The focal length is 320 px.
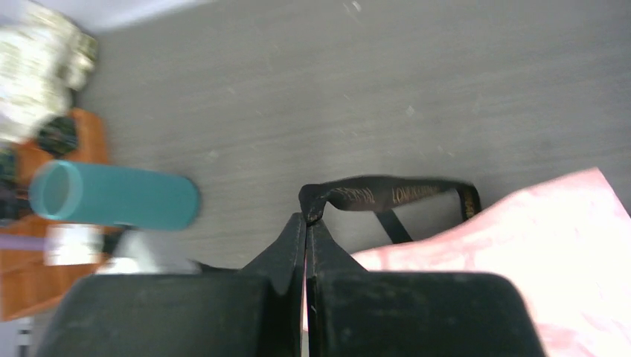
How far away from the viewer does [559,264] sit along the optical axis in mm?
298

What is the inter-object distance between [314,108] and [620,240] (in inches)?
15.98

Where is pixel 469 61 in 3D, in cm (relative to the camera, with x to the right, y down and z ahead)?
(23.3, -17.9, 47.0)

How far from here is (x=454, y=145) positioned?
0.457m

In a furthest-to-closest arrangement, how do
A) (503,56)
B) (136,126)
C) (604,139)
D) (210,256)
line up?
(136,126), (210,256), (503,56), (604,139)

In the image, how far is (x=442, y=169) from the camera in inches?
18.00

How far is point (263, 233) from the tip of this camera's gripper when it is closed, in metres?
0.386

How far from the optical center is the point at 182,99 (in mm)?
617

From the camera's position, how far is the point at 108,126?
66.5 cm

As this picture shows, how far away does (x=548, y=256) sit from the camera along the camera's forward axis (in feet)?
0.991

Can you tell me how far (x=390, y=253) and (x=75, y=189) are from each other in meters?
0.374

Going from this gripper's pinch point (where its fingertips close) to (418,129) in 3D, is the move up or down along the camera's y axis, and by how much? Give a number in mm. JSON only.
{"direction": "up", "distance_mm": 96}

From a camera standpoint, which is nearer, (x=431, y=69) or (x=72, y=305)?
(x=72, y=305)

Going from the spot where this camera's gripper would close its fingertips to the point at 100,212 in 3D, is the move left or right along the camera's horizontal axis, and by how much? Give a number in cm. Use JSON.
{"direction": "left", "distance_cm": 26.1}

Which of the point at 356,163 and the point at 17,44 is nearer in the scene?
the point at 356,163

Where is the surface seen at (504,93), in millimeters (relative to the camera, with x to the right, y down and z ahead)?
(271, -126, 449)

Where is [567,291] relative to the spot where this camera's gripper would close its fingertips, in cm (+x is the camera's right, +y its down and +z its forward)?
(24.0, 8.3, 14.5)

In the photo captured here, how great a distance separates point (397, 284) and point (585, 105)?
1.741 feet

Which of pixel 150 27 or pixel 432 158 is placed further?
pixel 150 27

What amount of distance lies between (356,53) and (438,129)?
183mm

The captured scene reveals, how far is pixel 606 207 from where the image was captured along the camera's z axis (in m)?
0.285

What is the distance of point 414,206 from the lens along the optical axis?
45.7 centimetres

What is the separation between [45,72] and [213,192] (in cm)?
44.0

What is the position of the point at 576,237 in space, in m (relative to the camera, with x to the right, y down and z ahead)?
(0.244, 0.051, 0.293)

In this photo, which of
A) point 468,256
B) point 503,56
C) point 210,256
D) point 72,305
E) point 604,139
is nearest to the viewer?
point 72,305

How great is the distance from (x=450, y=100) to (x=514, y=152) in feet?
0.373

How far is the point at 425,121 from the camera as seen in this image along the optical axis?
0.475m
